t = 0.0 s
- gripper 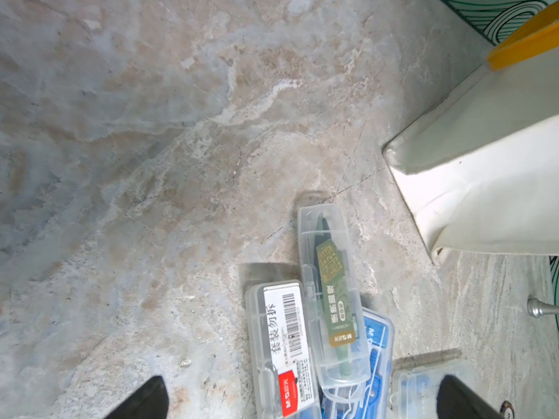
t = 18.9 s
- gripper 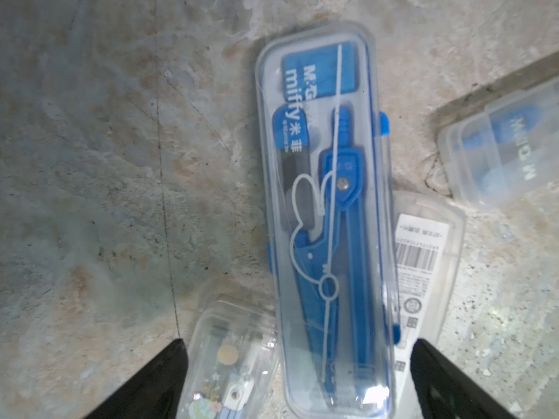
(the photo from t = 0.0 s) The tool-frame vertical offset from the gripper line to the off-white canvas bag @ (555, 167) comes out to 0.026 metres up.
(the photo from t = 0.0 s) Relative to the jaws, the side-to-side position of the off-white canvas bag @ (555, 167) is 0.209 metres to the right.
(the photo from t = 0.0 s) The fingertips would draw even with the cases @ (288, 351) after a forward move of 0.072 metres.
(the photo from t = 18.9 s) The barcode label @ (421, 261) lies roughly 0.066 metres from the fingertips.
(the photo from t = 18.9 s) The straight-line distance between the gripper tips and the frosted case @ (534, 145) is 0.133 metres.
